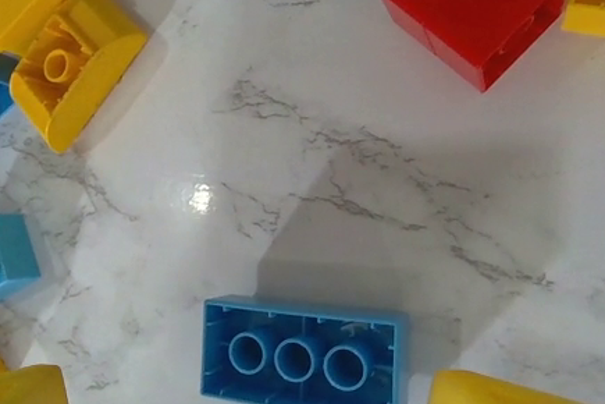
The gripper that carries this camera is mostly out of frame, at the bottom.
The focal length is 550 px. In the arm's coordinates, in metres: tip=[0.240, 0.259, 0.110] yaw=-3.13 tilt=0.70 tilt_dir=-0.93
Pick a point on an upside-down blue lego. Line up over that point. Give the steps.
Upside-down blue lego: pixel (305, 362)
Spot straight below the gripper: (366, 335)
Offset right in the image: about -0.020 m
Offset up in the image: about -0.011 m
Image right, in the arm's axes = (cos(yaw), sin(yaw)) = (cos(-3.13), sin(-3.13)) = (-1.000, -0.012)
Image up, in the arm's axes = (-sin(yaw), cos(yaw)) = (0.012, -1.000)
Move = offset right * image right + offset up * image up = -0.020 * (-1.000, -0.012) + (-0.011) * (0.012, -1.000) = (0.020, 0.011) m
New position = tip + move = (0.240, 0.259) + (0.020, 0.011) = (0.260, 0.270) m
Length of the move = sqrt(0.020^2 + 0.011^2) = 0.023 m
Lined up already (within 0.02 m)? 0.023 >= 0.02, so no
